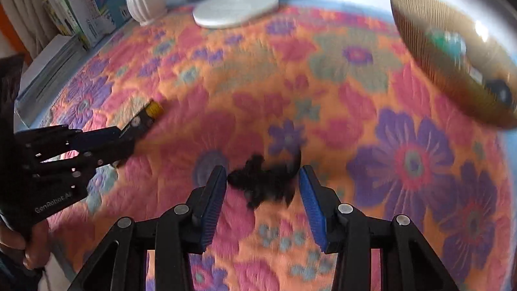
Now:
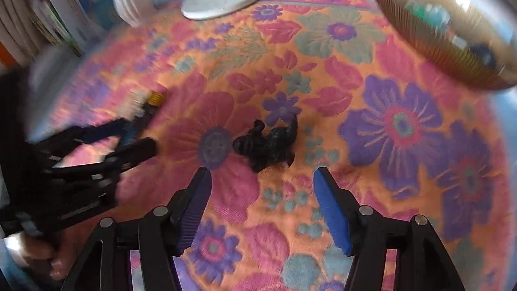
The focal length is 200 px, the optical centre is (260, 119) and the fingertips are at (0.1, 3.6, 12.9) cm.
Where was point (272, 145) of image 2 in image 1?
[273, 178]
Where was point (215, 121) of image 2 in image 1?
[214, 144]
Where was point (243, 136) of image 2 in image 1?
[241, 167]
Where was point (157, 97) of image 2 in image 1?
[156, 107]
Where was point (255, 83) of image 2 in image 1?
[262, 105]
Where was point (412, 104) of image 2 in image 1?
[425, 141]
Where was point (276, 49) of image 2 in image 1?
[287, 69]
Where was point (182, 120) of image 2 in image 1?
[179, 137]
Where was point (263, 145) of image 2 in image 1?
[263, 177]
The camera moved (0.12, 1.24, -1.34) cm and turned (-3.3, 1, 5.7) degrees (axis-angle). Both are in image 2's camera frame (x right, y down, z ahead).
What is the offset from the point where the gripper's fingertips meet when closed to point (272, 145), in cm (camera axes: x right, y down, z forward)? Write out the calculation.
Match in image 1: (273, 178)
Lens distortion: too large to triangulate
Estimated depth ≈ 14.1 cm
Right of the camera = (x − centre x) × depth ÷ focal length = (272 − 260) × 14.1 ÷ 200 = 0.8 cm
Down from the camera = (y − centre y) × depth ÷ focal length = (145 − 119) × 14.1 ÷ 200 = 1.8 cm
Offset = (right, down, depth) − fingertips = (0.8, 1.8, 14.1) − (0.1, 3.6, 12.9) = (0.7, -1.8, 1.2) cm
Between the fingers? no
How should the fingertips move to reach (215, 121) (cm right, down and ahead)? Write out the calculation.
Match in image 1: (214, 144)
Lens distortion: small
With the camera's turn undone = (214, 144) rotated by (3.3, -1, -5.7) degrees = (213, 137)
Disparity in y = 137 − 121 = 16 px
Pixels from centre = 137 − 119 = 18 px
Depth = (focal length × move down − pixels from centre × move ahead) ÷ disparity = (200 × 1.24 − 18 × (-1.34)) ÷ 16 = (248 − (-24.12)) ÷ 16 = 272.12 ÷ 16 = 17.0 cm
Right of the camera = (x − centre x) × depth ÷ focal length = (215 − 260) × 17.0 ÷ 200 = -3.8 cm
Down from the camera = (y − centre y) × depth ÷ focal length = (121 − 119) × 17.0 ÷ 200 = 0.2 cm
Offset = (right, down, depth) − fingertips = (-3.8, 0.2, 17.0) − (0.1, 3.6, 12.9) = (-3.9, -3.4, 4.1) cm
Between the fingers? no
